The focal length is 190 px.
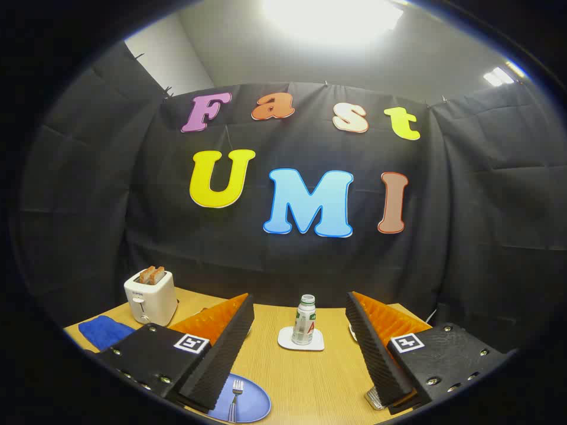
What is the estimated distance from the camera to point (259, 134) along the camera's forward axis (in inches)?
21.41

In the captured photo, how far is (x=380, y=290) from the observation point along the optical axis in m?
0.501

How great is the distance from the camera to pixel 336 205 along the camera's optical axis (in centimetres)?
51.0

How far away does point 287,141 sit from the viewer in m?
0.535

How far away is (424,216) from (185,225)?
0.766m

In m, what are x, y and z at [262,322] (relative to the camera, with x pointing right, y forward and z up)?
(-0.062, 0.405, -0.320)

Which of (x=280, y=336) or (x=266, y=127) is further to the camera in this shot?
(x=266, y=127)

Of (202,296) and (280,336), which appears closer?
(280,336)

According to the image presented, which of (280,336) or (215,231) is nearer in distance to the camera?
(280,336)

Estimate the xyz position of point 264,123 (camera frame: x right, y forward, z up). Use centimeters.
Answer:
(-6.9, 54.6, 32.8)

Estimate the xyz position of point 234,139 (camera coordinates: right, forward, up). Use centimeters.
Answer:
(-16.2, 55.0, 26.6)

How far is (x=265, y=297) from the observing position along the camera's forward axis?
0.527m

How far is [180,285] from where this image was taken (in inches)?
21.61

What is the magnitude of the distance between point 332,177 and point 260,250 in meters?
0.312

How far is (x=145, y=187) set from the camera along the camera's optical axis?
0.573 metres

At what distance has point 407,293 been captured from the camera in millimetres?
485

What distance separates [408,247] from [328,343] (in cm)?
40.9

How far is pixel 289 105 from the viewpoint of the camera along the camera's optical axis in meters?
0.536

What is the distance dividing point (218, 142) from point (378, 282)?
72.2cm

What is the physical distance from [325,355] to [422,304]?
467 mm

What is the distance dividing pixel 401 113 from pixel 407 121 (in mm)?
44
